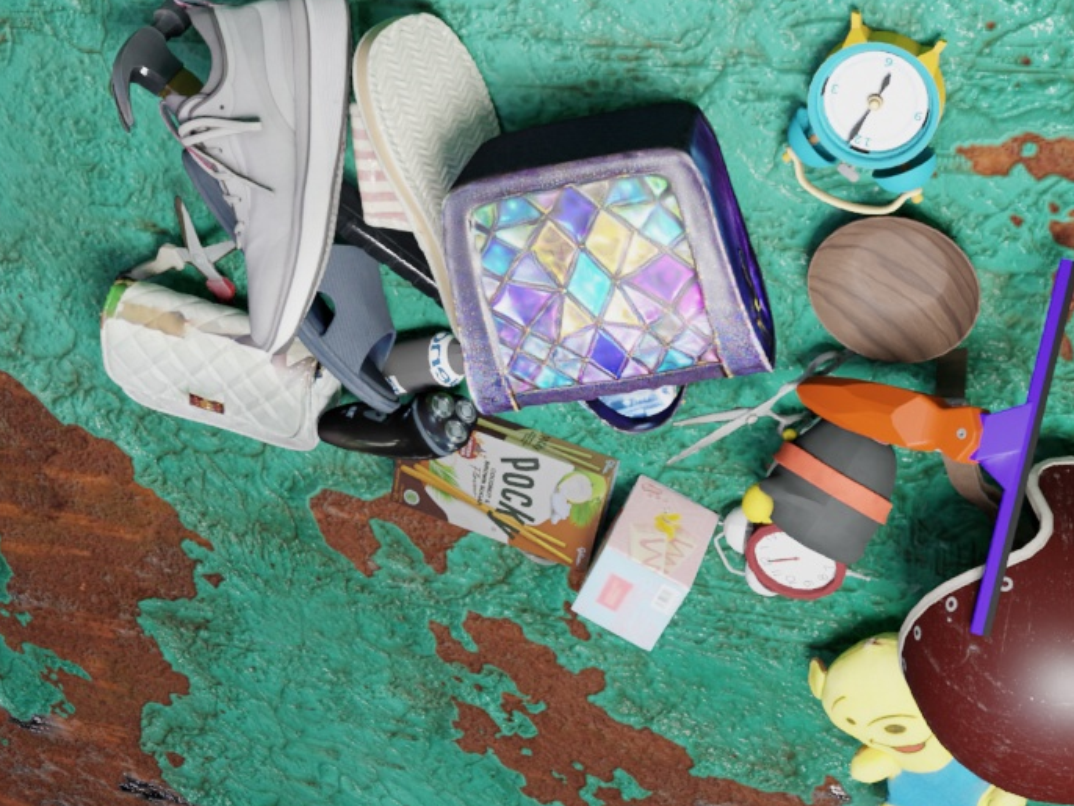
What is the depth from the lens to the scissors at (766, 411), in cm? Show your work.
Edges: (665, 466), (844, 352)
Physical size across the line of sight ≈ 15.7 cm
Size in the image = √((844 - 665)² + (466 - 352)²) = 212 px
Focal length ≈ 1440 px
Depth = focal length · physical size / size in the image = 1440 · 15.7 / 212 = 106.6 cm
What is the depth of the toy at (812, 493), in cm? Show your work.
Edges: (862, 435), (799, 542)
Physical size across the line of sight ≈ 9.4 cm
Size in the image = √((862 - 799)² + (542 - 435)²) = 124 px
Depth = focal length · physical size / size in the image = 1440 · 9.4 / 124 = 109.2 cm
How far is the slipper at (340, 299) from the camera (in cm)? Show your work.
Edges: (183, 152), (393, 408)
Physical size across the line of sight ≈ 26.0 cm
Size in the image = √((393 - 183)² + (408 - 152)²) = 331 px
Depth = focal length · physical size / size in the image = 1440 · 26.0 / 331 = 113.1 cm
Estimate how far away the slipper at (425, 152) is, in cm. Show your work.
Edges: (449, 26), (449, 326)
Physical size across the line of sight ≈ 21.8 cm
Size in the image = 326 - 26 = 300 px
Depth = focal length · physical size / size in the image = 1440 · 21.8 / 300 = 104.6 cm
